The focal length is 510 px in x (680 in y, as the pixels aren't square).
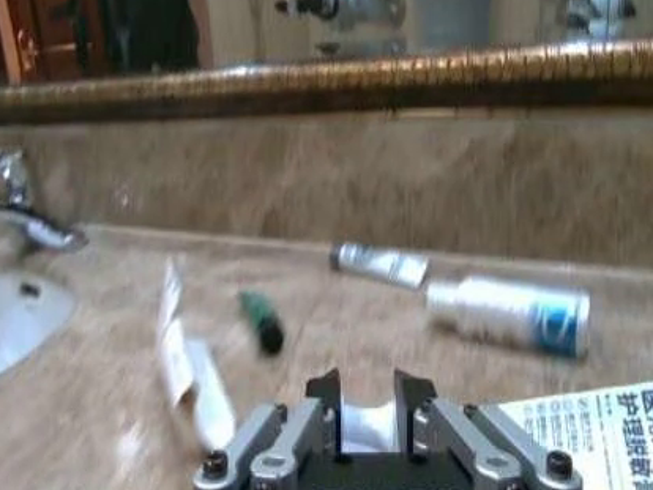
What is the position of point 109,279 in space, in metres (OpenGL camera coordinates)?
(-0.272, -0.032, -0.655)

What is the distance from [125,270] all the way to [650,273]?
1.988 feet

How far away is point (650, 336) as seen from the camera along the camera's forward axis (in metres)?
0.424

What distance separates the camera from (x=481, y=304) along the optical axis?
44.1cm

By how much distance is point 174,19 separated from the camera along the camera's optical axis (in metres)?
1.787

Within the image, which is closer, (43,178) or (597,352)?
(597,352)

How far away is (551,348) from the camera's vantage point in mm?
414

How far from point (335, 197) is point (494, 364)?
0.276 metres

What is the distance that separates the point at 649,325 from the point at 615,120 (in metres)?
0.152

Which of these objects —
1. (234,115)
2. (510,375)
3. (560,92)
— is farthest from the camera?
(234,115)

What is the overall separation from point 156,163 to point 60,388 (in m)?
0.328

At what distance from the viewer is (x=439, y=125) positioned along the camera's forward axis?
22.17 inches

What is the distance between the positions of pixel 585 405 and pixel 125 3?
1644 millimetres

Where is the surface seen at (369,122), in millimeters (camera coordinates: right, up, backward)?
(51, 108, -596)

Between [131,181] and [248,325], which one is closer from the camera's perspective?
[248,325]

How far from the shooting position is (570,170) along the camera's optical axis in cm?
51.6

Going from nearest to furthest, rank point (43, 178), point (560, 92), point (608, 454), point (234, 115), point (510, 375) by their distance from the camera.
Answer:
1. point (608, 454)
2. point (510, 375)
3. point (560, 92)
4. point (234, 115)
5. point (43, 178)

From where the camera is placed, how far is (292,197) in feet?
2.166

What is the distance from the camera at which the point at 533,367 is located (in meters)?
0.409

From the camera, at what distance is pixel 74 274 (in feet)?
2.216

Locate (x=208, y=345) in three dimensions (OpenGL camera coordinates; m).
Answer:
(-0.111, -0.072, -0.495)

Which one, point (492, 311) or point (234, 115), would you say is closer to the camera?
point (492, 311)

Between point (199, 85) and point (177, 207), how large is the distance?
144 mm
